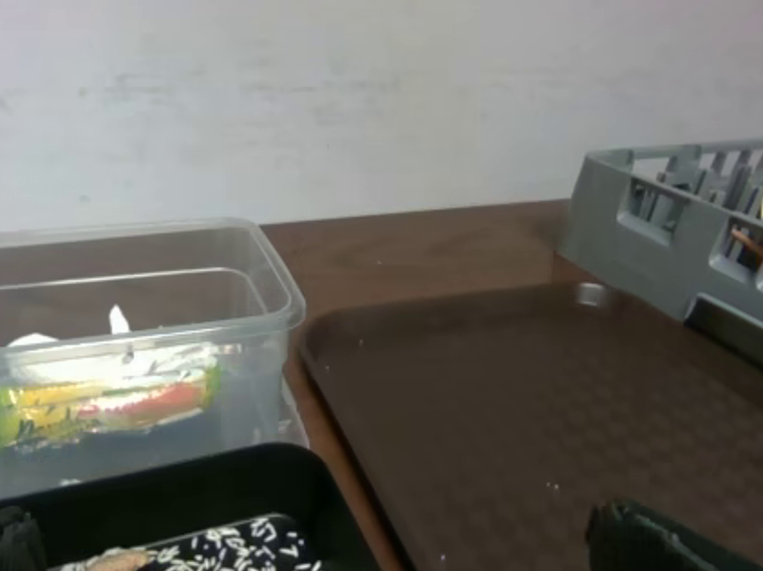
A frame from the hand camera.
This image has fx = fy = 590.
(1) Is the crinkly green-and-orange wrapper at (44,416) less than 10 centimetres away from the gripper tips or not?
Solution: No.
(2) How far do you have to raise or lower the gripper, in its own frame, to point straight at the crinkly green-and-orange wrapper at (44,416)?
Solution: Down by 7.7 centimetres.
